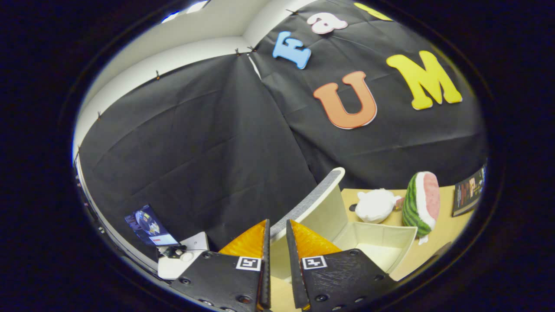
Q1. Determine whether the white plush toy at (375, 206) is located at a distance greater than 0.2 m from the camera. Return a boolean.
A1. true

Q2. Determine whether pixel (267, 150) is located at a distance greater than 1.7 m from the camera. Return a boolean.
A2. false

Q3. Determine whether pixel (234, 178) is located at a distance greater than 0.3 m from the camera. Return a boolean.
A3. true

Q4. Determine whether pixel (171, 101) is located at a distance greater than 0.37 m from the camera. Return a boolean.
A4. true

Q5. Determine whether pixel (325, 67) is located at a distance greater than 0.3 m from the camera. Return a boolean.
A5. true

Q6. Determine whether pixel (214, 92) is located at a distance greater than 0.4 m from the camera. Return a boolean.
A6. true

